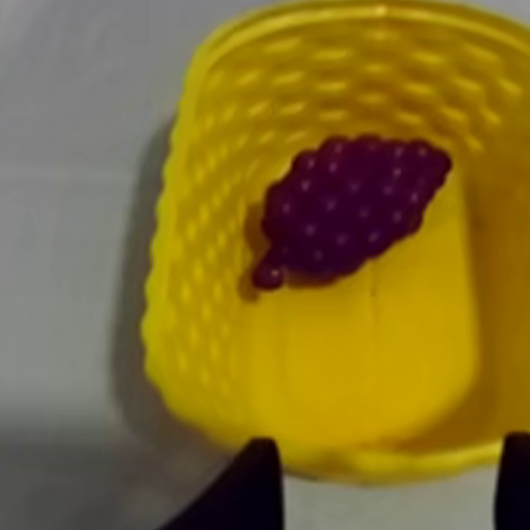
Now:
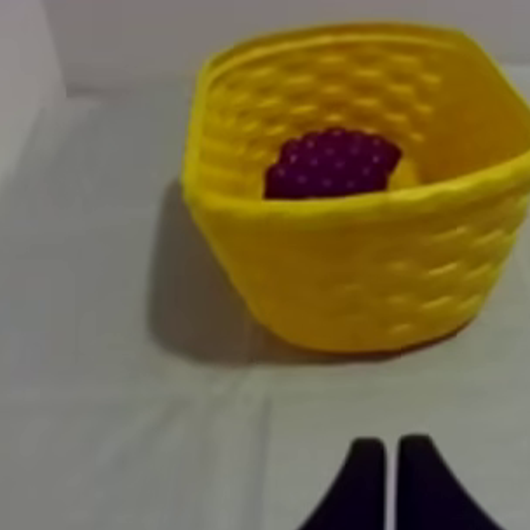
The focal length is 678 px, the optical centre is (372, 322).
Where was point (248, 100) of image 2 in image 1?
[259, 78]
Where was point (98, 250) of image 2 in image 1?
[58, 233]
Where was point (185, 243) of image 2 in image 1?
hidden
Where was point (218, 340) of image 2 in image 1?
hidden
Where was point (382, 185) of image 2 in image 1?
[415, 228]
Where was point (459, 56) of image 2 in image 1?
out of view
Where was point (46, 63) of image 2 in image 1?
out of view
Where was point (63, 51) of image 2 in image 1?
out of view
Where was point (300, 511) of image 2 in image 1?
out of view
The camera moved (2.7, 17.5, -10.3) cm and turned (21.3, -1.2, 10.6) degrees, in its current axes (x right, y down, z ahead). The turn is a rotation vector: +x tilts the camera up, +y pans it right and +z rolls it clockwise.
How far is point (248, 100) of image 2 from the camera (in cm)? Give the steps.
Match in image 1: (259, 78)
Lens distortion: too large to triangulate
Estimated depth ≈ 46.6 cm
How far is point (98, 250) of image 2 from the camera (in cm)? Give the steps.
Match in image 1: (58, 233)
Lens distortion: too large to triangulate
Estimated depth ≈ 47.2 cm
